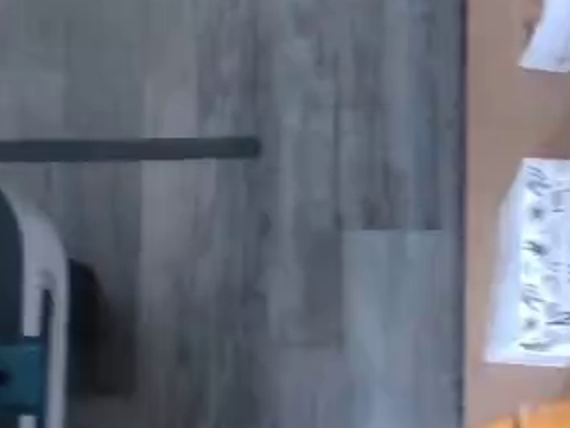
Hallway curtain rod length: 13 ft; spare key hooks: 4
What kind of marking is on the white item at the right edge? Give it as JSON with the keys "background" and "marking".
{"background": "white", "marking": "small dark printed shapes"}
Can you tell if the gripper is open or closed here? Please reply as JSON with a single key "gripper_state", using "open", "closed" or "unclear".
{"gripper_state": "unclear"}
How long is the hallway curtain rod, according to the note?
13 ft
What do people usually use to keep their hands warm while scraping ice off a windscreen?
Gloves or mittens
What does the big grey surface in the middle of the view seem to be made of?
It seems to be made of wood or wood-look planks.
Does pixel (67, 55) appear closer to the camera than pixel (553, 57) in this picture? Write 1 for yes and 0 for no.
0
